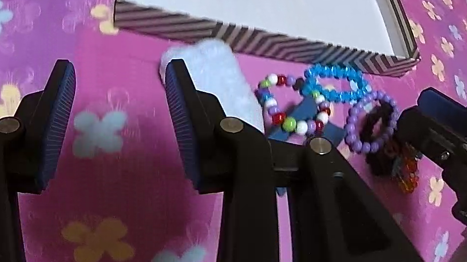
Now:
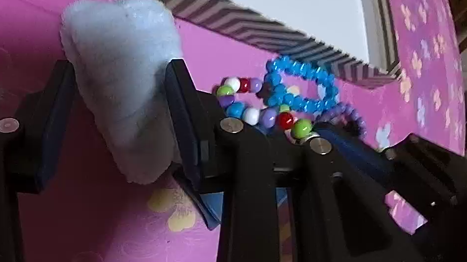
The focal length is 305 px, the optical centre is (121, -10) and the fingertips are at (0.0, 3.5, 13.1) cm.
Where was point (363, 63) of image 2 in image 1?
[381, 54]
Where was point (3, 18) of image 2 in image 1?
[118, 69]
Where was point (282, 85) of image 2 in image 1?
[318, 85]
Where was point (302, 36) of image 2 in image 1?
[322, 44]
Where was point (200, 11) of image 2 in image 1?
[248, 42]
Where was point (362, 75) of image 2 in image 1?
[385, 65]
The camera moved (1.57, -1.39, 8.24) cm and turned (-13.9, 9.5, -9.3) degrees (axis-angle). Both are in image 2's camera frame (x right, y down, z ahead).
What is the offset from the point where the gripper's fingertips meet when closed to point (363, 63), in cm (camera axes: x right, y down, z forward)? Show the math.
Same point in image 1: (381, 54)
Lens distortion: too large to triangulate
Depth ~ 16.4 cm
Right of the camera ~ 17.6 cm
Down from the camera ~ 5.3 cm
Offset = (right, down, depth) - fingertips = (17.6, 5.3, 16.4) - (0.0, 3.5, 13.1) = (17.6, 1.8, 3.3) cm
Between the fingers? no
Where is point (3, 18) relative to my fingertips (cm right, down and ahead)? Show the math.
Same point in image 1: (118, 69)
Lens distortion: too large to triangulate
Depth ~ 15.0 cm
Right of the camera ~ -6.2 cm
Down from the camera ~ 1.5 cm
Offset = (right, down, depth) - fingertips = (-6.2, 1.5, 15.0) - (0.0, 3.5, 13.1) = (-6.2, -2.0, 1.9) cm
Between the fingers? no
